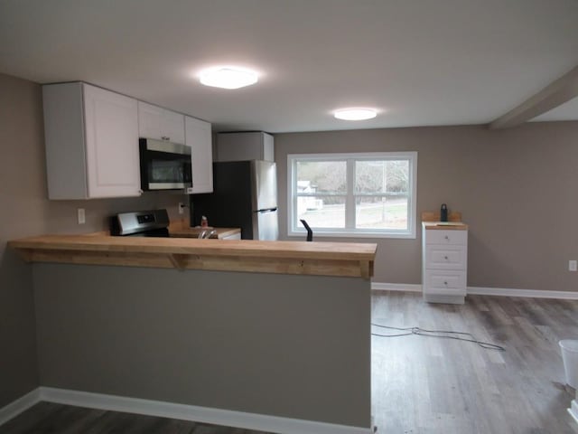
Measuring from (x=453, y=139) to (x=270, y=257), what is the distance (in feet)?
12.7

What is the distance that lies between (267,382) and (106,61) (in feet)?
6.61

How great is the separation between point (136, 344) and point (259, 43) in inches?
74.4

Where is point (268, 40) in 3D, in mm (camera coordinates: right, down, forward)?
(-98, -852, 2006)

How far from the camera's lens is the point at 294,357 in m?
2.31

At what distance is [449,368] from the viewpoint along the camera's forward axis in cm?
319

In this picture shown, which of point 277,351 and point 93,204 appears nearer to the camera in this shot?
point 277,351

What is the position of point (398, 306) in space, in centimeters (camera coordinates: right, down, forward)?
(125, 103, 475)

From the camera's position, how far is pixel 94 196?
2822 mm

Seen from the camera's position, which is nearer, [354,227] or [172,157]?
[172,157]

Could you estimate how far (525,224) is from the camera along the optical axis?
16.7 feet

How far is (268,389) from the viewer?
2.36 metres

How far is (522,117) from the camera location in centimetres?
389

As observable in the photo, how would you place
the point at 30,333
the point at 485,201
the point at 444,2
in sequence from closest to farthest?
the point at 444,2 → the point at 30,333 → the point at 485,201

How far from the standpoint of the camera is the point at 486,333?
3.91 m

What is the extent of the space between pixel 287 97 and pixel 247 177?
1.51 meters

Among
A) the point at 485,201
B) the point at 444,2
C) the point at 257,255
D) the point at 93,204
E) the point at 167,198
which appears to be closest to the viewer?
the point at 444,2

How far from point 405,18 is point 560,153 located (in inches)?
165

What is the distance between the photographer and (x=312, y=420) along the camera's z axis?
229cm

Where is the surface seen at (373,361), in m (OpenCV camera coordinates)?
(0.68, 1.16, 3.33)

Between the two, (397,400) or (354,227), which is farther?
(354,227)

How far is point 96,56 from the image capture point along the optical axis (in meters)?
2.23

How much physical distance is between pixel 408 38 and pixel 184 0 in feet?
3.47
